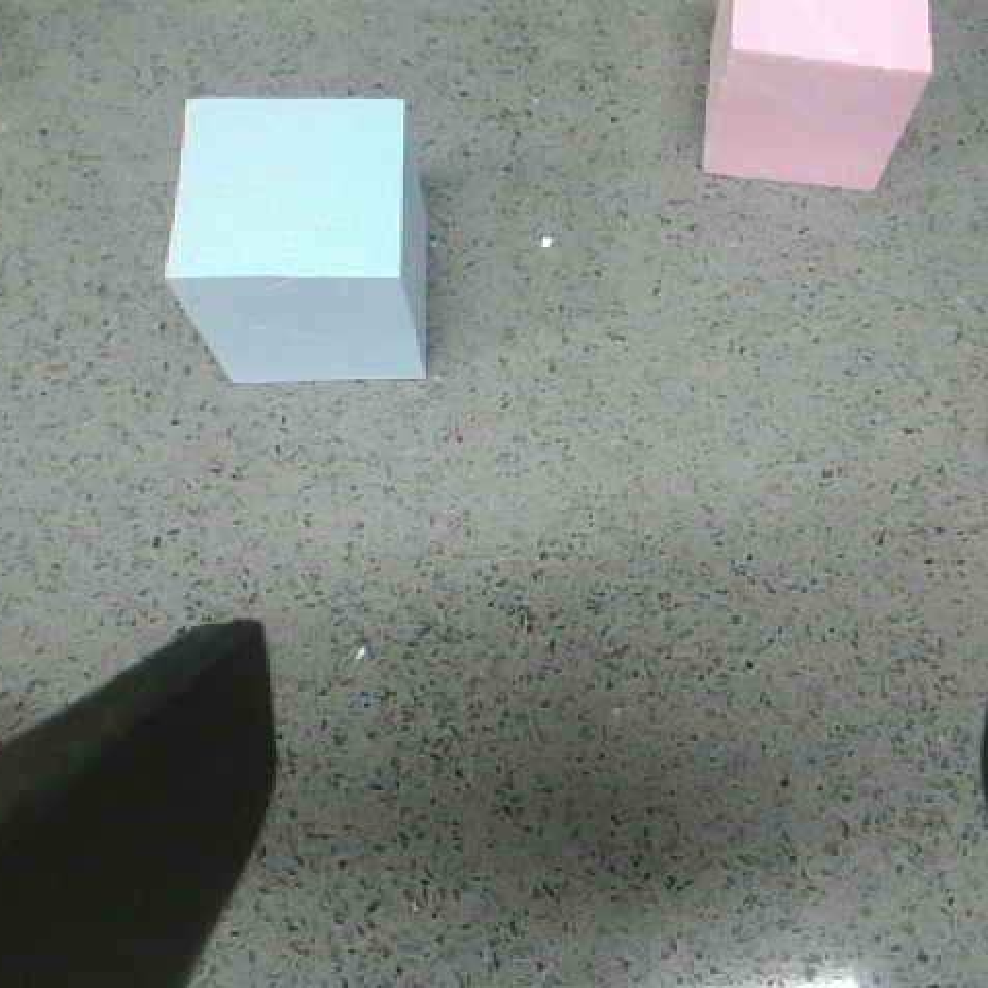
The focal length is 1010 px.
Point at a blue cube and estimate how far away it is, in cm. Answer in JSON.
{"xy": [295, 262], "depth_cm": 26.6}
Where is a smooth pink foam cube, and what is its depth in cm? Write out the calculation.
Pixel: (818, 81)
Opposite edges: (709, 94), (921, 94)
Size in pixels = 921 − 709 = 212 px
Real size ≈ 6.7 cm
Depth = focal length × real size ÷ size in pixels = 1010 × 6.7 ÷ 212 = 31.9 cm
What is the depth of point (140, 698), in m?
0.079
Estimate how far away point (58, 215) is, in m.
0.335
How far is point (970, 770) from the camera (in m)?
0.286
